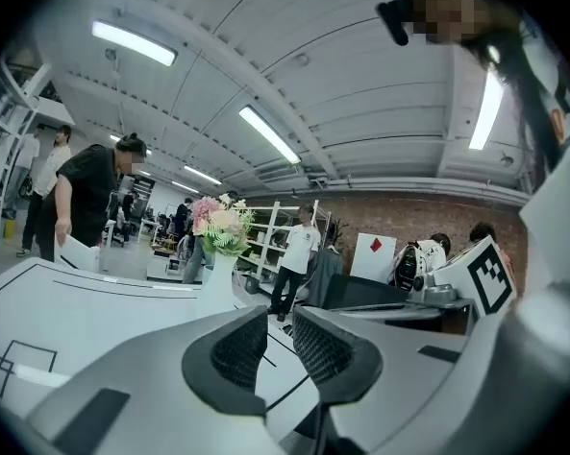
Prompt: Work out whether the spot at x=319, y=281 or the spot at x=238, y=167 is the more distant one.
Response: the spot at x=238, y=167

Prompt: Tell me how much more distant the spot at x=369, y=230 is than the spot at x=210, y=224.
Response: ~2.1 meters

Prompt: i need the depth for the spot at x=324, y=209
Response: ~3.1 meters

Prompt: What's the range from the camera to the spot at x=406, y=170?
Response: ~2.2 meters

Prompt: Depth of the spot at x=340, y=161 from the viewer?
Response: ~2.6 meters

